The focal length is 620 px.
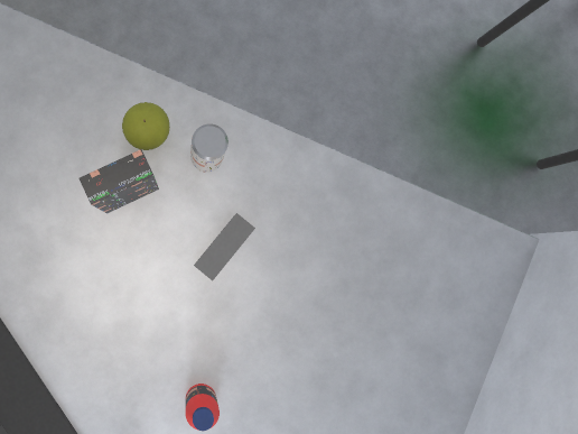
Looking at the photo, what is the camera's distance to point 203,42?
1697 mm

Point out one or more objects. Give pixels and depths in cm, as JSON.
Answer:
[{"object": "box", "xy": [120, 183], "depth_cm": 81.3}, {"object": "can", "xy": [208, 147], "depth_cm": 87.5}, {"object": "block", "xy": [224, 247], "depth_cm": 97.7}]

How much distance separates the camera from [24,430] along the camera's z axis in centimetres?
92.1

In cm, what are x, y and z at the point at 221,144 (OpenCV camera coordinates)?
(-9.7, -10.4, 87.8)

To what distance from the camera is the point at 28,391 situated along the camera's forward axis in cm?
92.5

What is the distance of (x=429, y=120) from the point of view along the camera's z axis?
1.79 metres

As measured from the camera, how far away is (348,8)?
1.77 m

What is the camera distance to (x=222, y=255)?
975 mm

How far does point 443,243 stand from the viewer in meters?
1.06

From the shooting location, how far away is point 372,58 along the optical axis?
5.818ft
